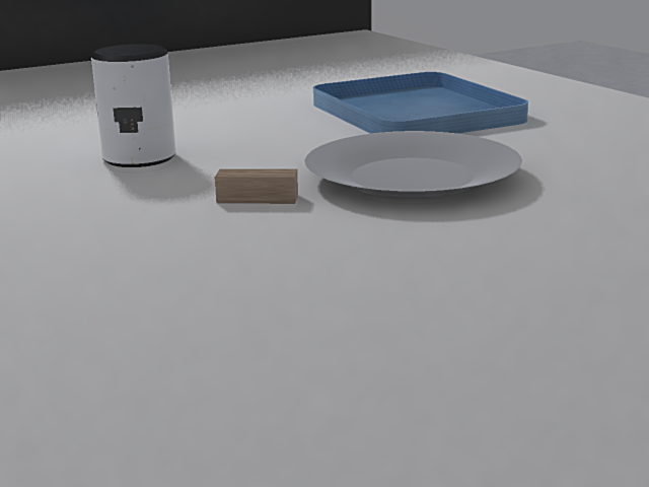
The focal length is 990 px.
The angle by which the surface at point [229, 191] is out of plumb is 0 deg.
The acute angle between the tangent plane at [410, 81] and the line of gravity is 0 deg.
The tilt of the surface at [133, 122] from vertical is 0 deg.
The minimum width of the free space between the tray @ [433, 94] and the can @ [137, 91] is 21.1 cm.
